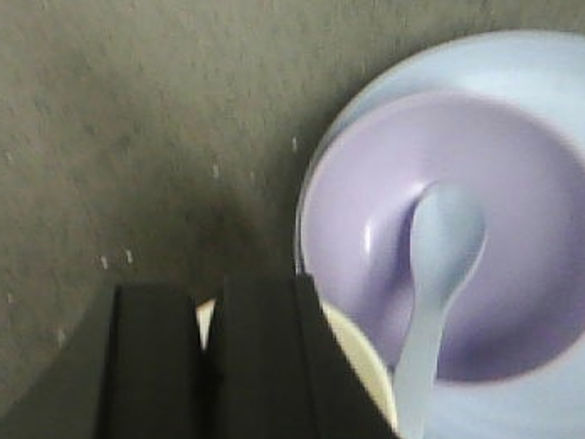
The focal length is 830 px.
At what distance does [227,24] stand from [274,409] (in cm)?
43.8

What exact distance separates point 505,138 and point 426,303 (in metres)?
0.090

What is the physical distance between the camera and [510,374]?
1.200 feet

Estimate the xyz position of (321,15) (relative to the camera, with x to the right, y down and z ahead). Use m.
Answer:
(0.018, -0.122, 0.496)

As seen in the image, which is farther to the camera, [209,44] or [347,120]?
[209,44]

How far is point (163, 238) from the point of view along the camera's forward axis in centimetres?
45.5

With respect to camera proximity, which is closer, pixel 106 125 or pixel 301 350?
pixel 301 350

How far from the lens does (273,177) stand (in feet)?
1.509

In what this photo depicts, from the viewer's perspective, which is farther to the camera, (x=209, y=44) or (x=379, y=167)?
(x=209, y=44)

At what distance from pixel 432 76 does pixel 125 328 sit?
1.237ft

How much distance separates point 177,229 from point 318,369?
1.208 ft

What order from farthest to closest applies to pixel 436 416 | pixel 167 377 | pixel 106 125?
pixel 106 125, pixel 436 416, pixel 167 377

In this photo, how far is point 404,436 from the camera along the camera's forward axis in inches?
13.62

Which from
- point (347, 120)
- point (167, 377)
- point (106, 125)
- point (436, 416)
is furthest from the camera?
point (106, 125)

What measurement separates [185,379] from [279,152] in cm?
37.8

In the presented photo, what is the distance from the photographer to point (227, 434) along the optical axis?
8.3 cm

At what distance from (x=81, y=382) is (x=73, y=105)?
42.6cm

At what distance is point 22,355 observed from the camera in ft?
1.450

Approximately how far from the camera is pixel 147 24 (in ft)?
1.661

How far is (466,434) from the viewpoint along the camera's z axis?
1.310 ft

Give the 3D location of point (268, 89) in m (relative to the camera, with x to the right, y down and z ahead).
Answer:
(-0.014, -0.075, 0.480)

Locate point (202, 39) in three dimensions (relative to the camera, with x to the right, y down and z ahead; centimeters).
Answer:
(-5.4, -11.0, 49.8)

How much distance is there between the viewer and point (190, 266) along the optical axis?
1.468 feet
